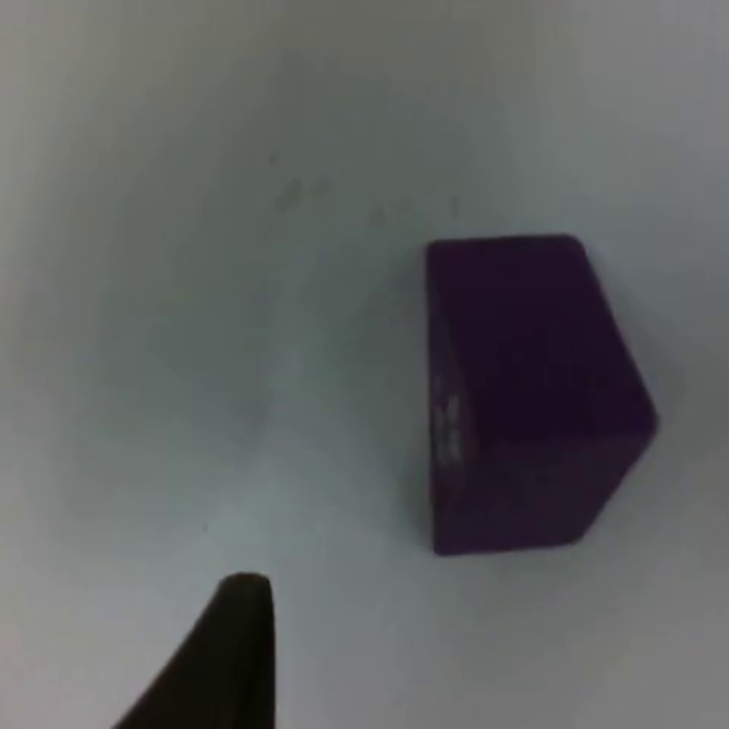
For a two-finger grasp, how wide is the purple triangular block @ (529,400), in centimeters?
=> Around 3.7 cm across.
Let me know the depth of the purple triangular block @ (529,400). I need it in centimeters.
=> Around 14.1 cm.
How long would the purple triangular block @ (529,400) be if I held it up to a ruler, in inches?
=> 2.2 in.
